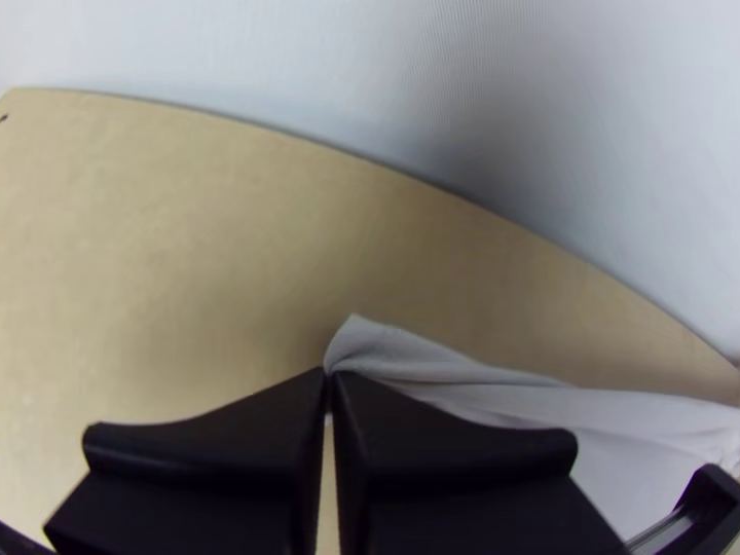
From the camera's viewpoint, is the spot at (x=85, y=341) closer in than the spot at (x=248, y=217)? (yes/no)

Yes.

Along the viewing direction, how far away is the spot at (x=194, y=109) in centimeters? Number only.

14.7

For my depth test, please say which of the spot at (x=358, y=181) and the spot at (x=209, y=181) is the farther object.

spot at (x=358, y=181)

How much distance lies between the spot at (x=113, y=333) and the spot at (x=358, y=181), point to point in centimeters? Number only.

11.8

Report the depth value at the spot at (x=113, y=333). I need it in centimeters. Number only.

9.9

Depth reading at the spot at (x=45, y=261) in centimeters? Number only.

9.6

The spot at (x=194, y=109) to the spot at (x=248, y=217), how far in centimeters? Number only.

7.3

